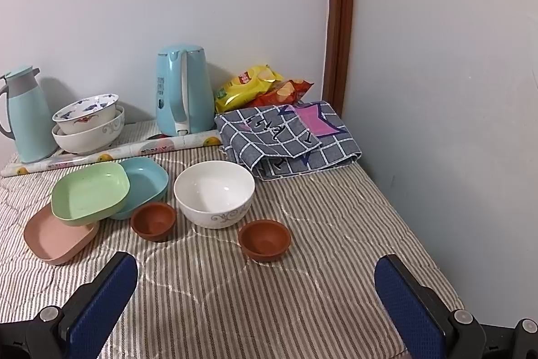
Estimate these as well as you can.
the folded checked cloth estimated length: 272 millimeters
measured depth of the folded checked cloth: 569 millimeters
